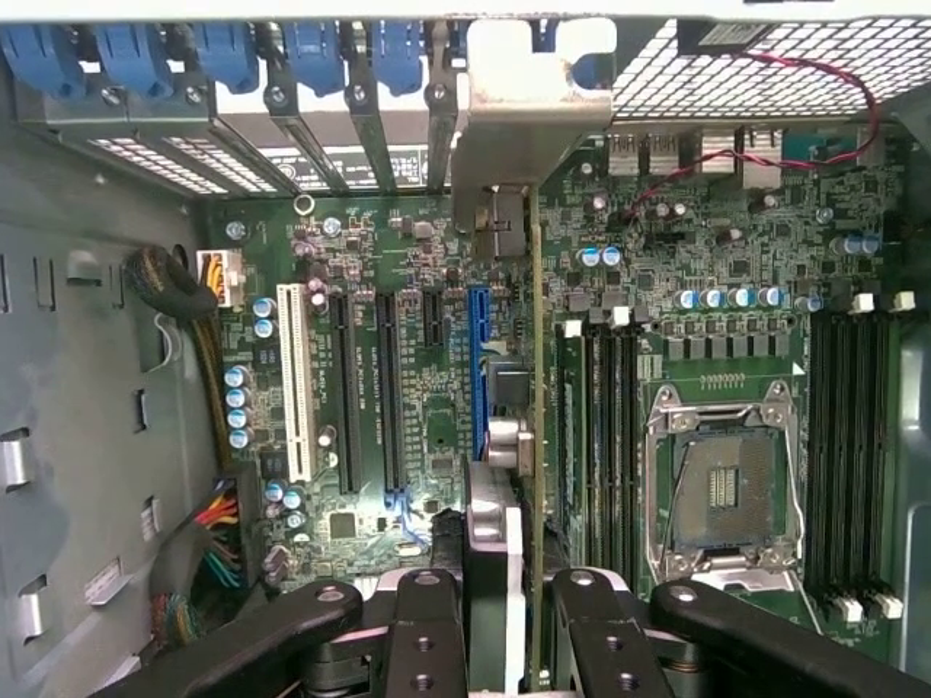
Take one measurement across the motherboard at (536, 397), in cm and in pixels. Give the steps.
Real size ≈ 31.6 cm
Opposite edges: (227, 397), (895, 397)
Apparent size = 895 - 227 = 668 px
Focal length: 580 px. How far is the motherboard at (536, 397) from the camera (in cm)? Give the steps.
Depth = focal length · real size / apparent size = 580 · 31.6 / 668 = 27.4 cm
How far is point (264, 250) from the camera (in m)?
0.251
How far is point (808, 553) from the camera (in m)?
0.280
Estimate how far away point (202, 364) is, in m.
0.247
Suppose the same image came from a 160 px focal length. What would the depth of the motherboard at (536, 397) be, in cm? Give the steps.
Depth = focal length · real size / apparent size = 160 · 31.6 / 668 = 7.6 cm
